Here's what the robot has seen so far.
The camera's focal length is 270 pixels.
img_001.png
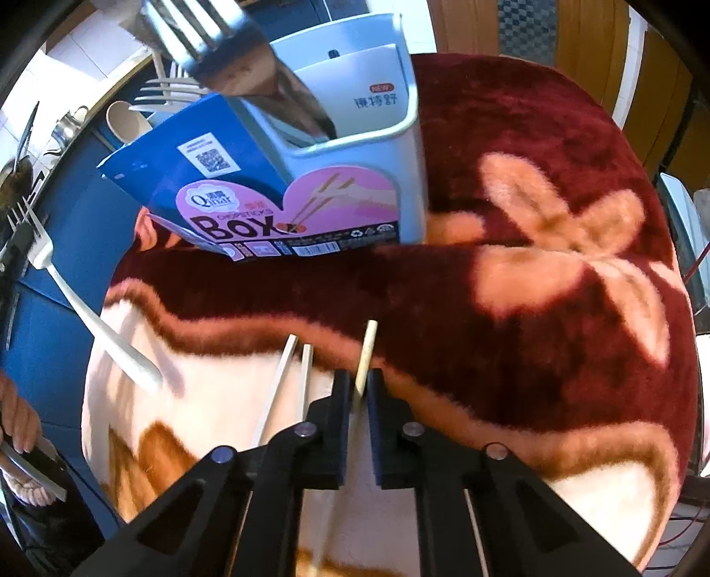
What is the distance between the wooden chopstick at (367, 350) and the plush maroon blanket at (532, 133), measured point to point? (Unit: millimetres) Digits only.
207

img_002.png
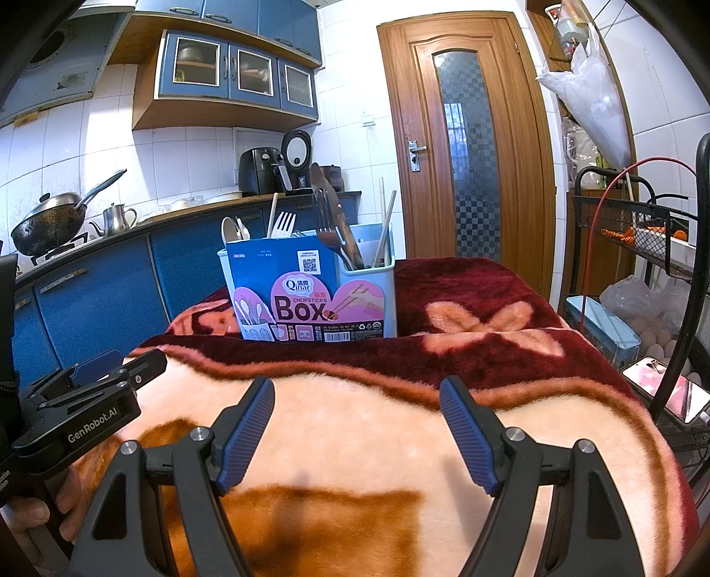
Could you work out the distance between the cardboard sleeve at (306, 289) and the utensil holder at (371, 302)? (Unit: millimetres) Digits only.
63

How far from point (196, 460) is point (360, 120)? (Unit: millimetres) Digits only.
1748

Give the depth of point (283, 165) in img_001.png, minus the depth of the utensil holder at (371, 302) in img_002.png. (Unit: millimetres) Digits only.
-172

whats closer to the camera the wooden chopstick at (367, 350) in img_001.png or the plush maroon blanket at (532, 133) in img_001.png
wooden chopstick

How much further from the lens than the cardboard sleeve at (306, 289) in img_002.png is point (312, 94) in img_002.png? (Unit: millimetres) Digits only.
1077

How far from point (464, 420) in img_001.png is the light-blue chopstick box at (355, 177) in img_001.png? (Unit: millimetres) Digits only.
112

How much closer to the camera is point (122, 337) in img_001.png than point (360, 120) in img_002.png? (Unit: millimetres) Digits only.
1155

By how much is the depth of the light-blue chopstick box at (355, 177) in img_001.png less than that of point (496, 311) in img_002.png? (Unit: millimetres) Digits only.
209

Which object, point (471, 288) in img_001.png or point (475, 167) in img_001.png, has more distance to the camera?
point (475, 167) in img_001.png

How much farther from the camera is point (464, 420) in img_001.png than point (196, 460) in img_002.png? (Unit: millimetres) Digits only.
49

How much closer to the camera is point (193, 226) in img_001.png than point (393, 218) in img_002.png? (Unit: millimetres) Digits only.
1399

